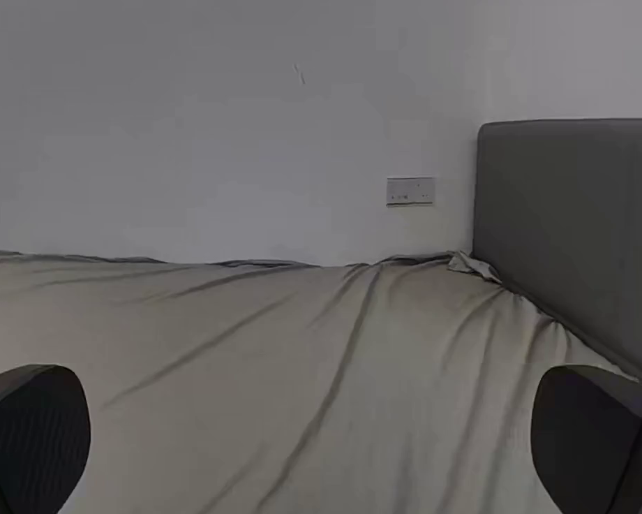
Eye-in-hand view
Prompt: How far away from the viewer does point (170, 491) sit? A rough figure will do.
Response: 0.4 m

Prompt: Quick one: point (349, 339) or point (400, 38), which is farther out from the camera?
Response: point (400, 38)

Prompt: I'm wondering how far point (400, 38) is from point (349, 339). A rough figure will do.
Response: 1.0 m

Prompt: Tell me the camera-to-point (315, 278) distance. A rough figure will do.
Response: 1.2 m

